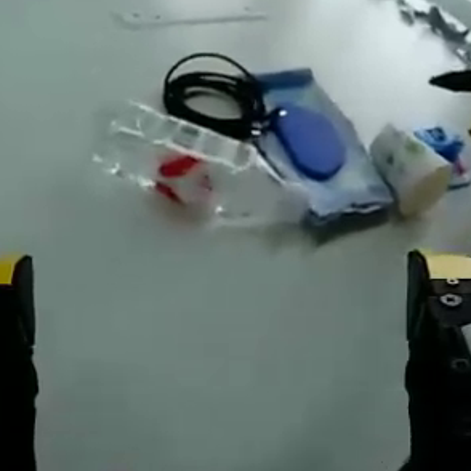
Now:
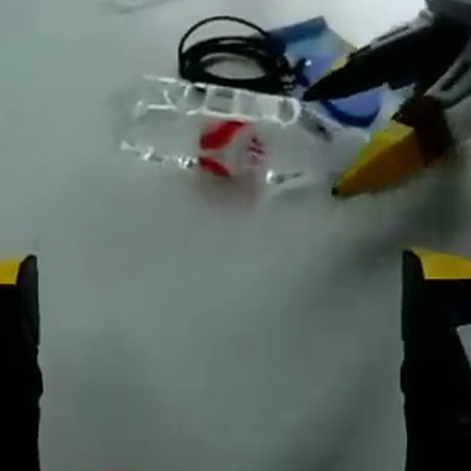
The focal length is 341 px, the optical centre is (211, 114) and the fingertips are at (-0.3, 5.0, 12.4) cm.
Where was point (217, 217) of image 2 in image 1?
[174, 242]
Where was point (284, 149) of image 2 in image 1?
[232, 191]
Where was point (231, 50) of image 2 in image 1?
[215, 86]
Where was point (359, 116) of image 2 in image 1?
[319, 170]
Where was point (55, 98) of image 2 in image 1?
[47, 101]
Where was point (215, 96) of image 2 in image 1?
[181, 131]
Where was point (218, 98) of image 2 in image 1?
[183, 133]
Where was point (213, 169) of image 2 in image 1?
[170, 196]
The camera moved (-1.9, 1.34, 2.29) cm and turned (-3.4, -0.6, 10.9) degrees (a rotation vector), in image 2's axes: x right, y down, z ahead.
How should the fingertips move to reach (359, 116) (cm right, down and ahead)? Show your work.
In image 1: (319, 170)
Lens distortion: too large to triangulate
Depth by eye: about 28.4 cm
Right of the camera: about 13.2 cm
Down from the camera: about 0.2 cm
From the fingertips = (right, down, depth) - fingertips = (13.2, 0.2, 28.4) - (-0.3, 5.0, 12.4) = (13.5, -4.8, 16.0) cm
Would closing now pinch that exact spot? no
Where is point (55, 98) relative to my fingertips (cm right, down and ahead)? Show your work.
In image 1: (47, 101)
Lens distortion: too large to triangulate
Depth by eye: about 29.9 cm
Right of the camera: about -14.9 cm
Down from the camera: about -1.5 cm
From the fingertips = (right, down, depth) - fingertips = (-14.9, -1.5, 29.9) - (-0.3, 5.0, 12.4) = (-14.6, -6.5, 17.5) cm
Would closing now pinch that exact spot? no
